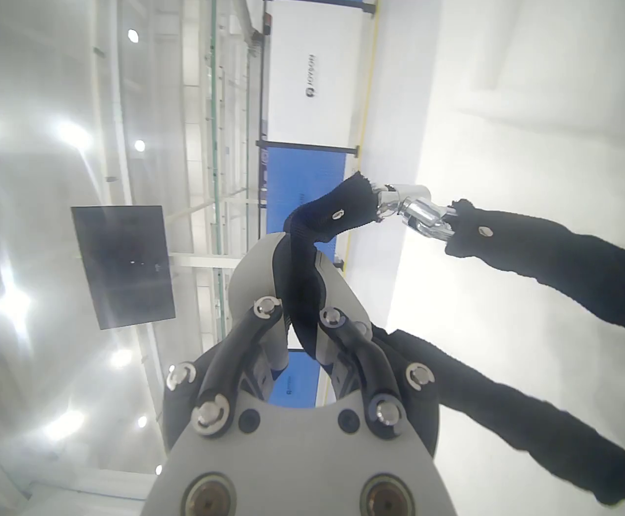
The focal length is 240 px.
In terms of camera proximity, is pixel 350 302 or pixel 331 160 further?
pixel 331 160

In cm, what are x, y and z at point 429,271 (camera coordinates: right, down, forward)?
(16.9, 2.0, 34.6)

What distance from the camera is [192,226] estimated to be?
4.759 m

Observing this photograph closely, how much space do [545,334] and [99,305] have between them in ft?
12.297

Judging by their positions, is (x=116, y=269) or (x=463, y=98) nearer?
(x=463, y=98)

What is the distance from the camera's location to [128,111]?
335.7 cm

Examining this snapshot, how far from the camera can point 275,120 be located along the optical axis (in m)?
2.579

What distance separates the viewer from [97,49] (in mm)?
2661

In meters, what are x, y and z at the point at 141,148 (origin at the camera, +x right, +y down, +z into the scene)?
(-2.841, -1.816, 3.681)

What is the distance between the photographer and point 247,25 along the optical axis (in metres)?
4.185

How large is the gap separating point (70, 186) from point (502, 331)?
4.390m

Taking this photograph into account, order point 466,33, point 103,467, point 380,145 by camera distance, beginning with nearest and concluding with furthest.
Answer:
point 466,33
point 380,145
point 103,467

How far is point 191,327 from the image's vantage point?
496.1 cm

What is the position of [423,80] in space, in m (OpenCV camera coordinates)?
(0.731, -1.166, 1.510)

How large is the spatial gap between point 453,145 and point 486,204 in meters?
0.104

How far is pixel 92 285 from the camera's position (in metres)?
2.559

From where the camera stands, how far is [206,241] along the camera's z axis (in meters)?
4.944

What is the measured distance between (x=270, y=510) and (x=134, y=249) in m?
3.516

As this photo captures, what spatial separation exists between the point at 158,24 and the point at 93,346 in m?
5.413

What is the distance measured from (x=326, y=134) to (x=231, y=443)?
3.045 metres

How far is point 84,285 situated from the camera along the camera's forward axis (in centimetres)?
300.9

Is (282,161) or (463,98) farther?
(282,161)

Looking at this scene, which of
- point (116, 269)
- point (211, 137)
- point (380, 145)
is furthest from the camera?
point (211, 137)
